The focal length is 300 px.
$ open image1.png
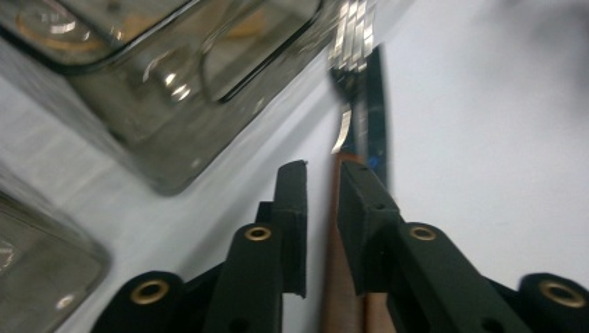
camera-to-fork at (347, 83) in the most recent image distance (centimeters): 18.0
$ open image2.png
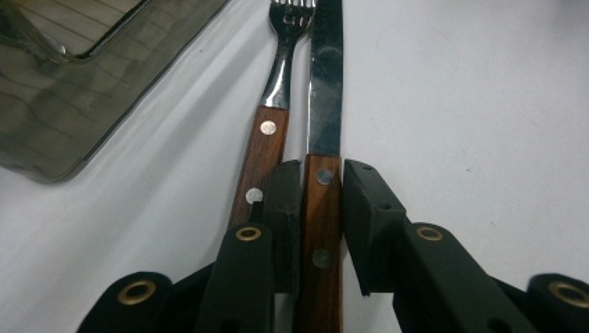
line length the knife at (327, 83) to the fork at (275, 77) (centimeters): 2.3
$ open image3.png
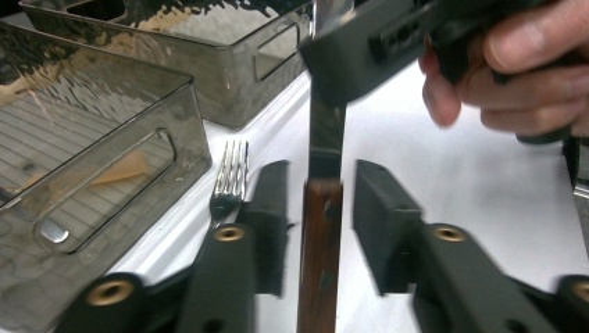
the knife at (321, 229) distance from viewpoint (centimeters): 8.6
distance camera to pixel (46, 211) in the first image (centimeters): 12.9
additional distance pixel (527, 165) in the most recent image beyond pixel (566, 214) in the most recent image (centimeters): 3.4
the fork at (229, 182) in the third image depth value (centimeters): 23.2
